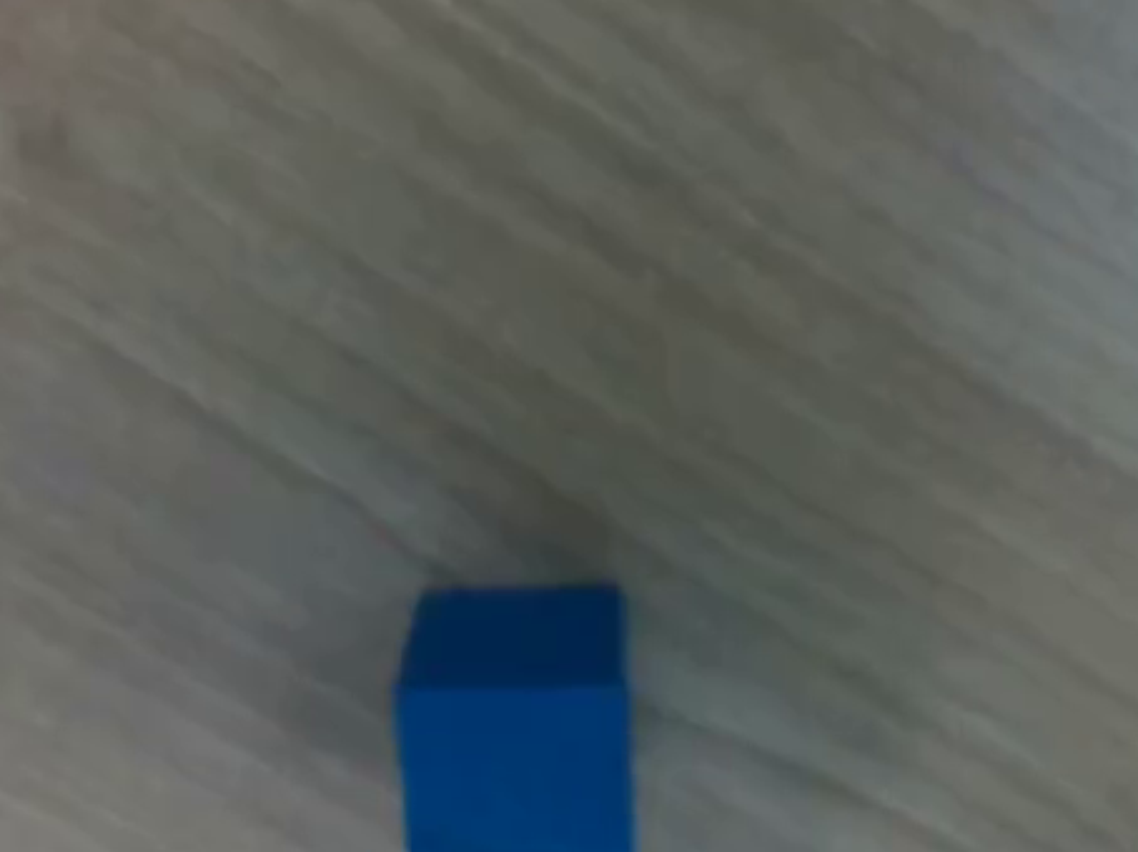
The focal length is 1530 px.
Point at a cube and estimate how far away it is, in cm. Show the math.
Location: (512, 680)
Edge pixels: (400, 742), (628, 736)
Apparent size = sqrt((628 - 400)^2 + (742 - 736)^2) = 228 px
Physical size ≈ 2.5 cm
Depth = focal length * physical size / apparent size = 1530 * 2.5 / 228 = 16.8 cm
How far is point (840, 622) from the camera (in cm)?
18.9
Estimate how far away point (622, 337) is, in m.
0.178
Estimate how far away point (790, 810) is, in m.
0.196
